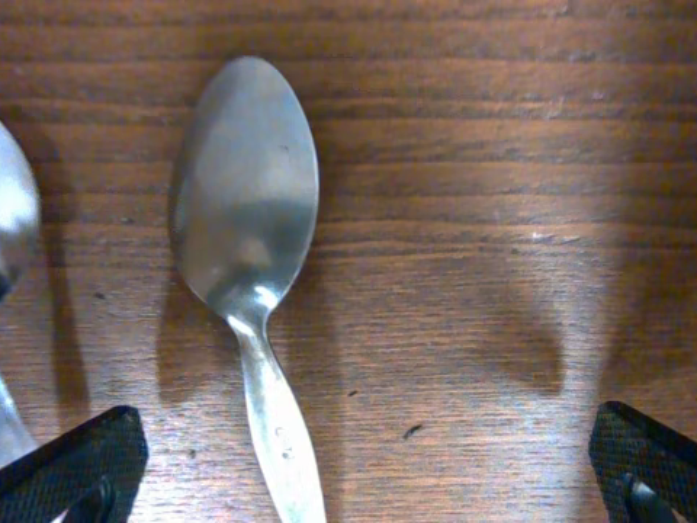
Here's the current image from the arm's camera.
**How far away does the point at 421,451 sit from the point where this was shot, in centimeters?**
10.7cm

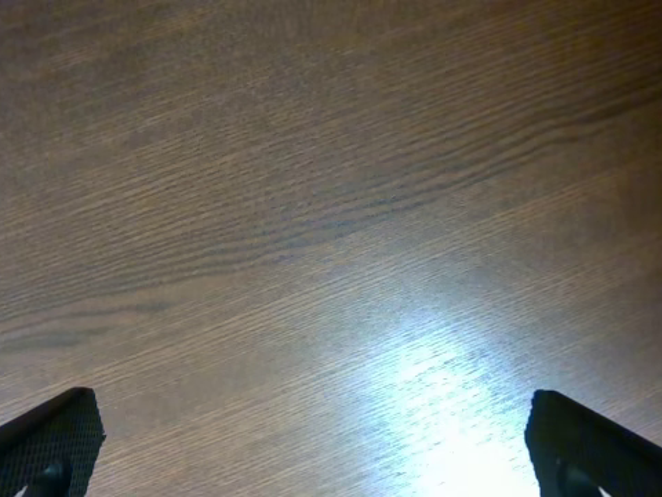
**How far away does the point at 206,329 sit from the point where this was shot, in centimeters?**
25.3cm

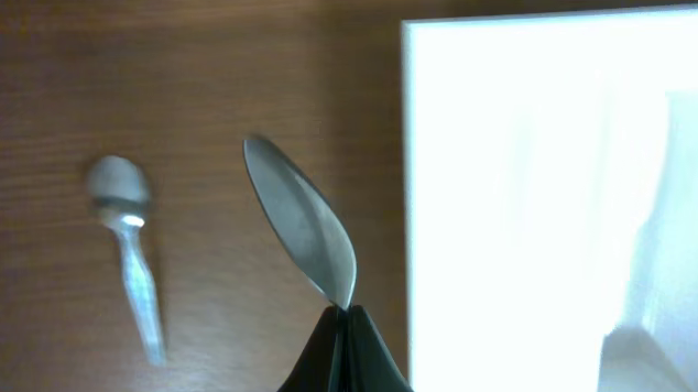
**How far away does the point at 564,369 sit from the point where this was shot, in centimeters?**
23.6cm

